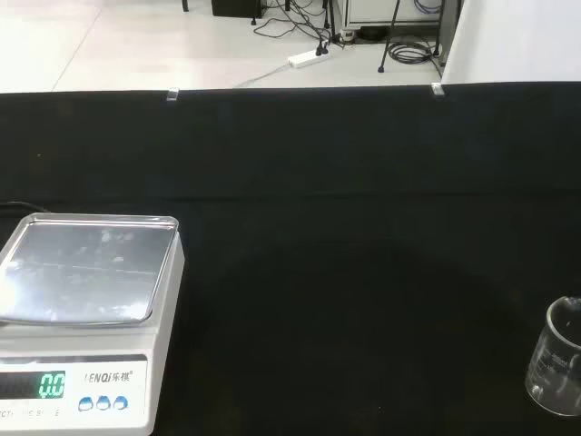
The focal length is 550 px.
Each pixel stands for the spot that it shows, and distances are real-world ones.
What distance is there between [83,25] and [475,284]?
306.9 cm

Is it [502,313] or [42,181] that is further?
[42,181]

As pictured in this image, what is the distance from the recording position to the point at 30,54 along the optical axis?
2.884 m

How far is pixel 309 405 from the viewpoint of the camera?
55.6cm

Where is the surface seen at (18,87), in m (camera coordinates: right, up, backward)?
(-1.278, 0.612, -2.609)

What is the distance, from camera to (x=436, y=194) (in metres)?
0.819

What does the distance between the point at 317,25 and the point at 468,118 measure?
234.8 centimetres

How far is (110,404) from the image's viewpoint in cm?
51.7

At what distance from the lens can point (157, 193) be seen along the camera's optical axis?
2.684 feet

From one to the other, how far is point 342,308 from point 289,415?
15.0 cm

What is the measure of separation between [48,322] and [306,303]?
277 millimetres

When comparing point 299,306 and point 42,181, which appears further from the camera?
point 42,181

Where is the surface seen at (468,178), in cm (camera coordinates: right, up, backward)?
(26.8, 6.2, -84.9)

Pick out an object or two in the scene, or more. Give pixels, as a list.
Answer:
- beaker (558, 368)

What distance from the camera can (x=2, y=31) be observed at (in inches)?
122.35

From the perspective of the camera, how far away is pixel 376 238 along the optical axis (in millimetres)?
745

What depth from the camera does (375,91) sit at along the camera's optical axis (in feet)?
3.484

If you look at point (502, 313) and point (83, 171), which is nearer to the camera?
point (502, 313)
